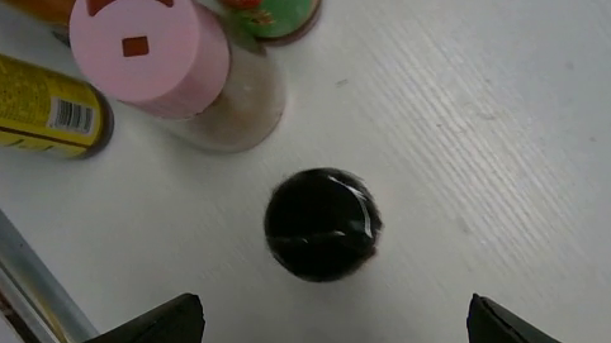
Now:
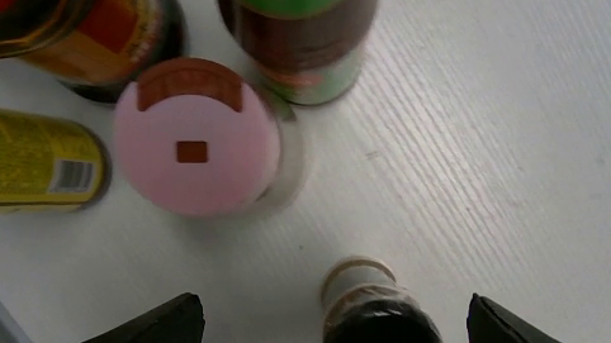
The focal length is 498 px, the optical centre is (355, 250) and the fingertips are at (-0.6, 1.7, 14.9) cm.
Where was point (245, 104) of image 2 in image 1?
[175, 0]
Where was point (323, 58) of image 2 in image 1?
out of view
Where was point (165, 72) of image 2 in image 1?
out of view
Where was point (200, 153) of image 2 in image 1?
[142, 47]
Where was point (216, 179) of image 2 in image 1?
[157, 68]
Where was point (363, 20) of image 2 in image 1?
out of view
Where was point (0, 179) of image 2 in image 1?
out of view
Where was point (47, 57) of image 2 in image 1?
out of view
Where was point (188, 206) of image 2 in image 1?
[137, 95]
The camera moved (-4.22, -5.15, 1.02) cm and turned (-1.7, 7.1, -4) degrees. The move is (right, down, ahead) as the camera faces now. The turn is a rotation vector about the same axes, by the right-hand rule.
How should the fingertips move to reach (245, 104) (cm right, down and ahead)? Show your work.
Match in image 1: (175, 0)
Lens distortion: small
With the camera's turn undone = (175, 0) rotated by (1.7, -7.1, 4) degrees = (118, -48)
Parallax in y = -48 - 104 = -152 px
Pixels from centre = -48 - 250 = -298 px
Depth = (focal length × move down - pixels from centre × move ahead) / parallax = (498 × (-5.15) - (-298) × 1.02) / (-152) = (-2564.7 - (-303.96)) / (-152) = -2260.74 / (-152) = 14.9 cm
Right of the camera = (x - centre x) × depth / focal length = (245 - 355) × 14.9 / 498 = -3.3 cm
Down from the camera = (y - centre y) × depth / focal length = (104 - 250) × 14.9 / 498 = -4.4 cm
Offset = (right, down, depth) - fingertips = (-3.3, -4.4, 14.9) - (-0.6, 1.7, 14.9) = (-2.7, -6.1, 0.0) cm
Would the fingertips close on that exact spot? no
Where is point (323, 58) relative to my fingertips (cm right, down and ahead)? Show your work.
Match in image 1: out of view, so can't triangulate
Estimated depth ≈ 15.5 cm
Right of the camera = (x - centre x) × depth / focal length = (323 - 355) × 15.5 / 498 = -1.0 cm
Down from the camera = (y - centre y) × depth / focal length = (58 - 250) × 15.5 / 498 = -6.0 cm
Offset = (right, down, depth) - fingertips = (-1.0, -6.0, 15.5) - (-0.6, 1.7, 14.9) = (-0.4, -7.7, 0.6) cm
Would the fingertips close on that exact spot? no
